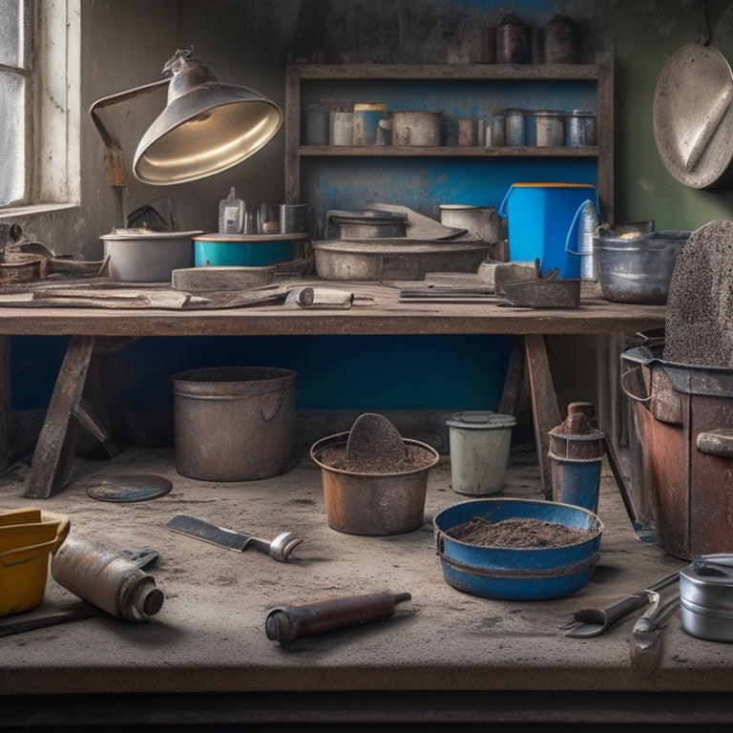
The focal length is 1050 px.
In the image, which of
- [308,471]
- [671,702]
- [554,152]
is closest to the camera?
[671,702]

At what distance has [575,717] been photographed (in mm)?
2449

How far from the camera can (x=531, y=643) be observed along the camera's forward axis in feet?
8.20

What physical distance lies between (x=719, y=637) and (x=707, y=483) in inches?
22.4

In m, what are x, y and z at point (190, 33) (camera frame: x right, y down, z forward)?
(-1.00, -1.90, 6.00)

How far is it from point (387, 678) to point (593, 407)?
133 centimetres

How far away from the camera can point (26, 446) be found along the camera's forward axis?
176 inches

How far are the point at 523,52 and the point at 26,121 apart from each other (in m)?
2.72

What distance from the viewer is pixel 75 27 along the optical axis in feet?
14.9

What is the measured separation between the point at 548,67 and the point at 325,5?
1303 mm

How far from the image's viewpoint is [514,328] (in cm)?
353

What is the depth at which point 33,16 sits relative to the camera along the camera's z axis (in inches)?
178

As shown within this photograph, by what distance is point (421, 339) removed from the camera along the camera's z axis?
16.1 feet

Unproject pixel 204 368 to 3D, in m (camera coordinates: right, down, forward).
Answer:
(-0.68, 0.01, 4.45)

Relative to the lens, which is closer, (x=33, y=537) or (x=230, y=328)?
(x=33, y=537)

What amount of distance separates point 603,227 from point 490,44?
1891 mm

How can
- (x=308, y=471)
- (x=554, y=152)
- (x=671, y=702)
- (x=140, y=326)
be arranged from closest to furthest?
(x=671, y=702)
(x=140, y=326)
(x=308, y=471)
(x=554, y=152)

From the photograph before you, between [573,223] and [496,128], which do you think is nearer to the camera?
[573,223]

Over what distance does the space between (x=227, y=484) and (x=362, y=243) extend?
1.33m

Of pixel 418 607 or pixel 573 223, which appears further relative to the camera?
pixel 573 223

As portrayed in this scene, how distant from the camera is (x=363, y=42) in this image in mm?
5938

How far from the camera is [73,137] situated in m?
4.61

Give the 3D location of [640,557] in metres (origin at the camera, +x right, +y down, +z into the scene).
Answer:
(0.83, 0.58, 3.17)
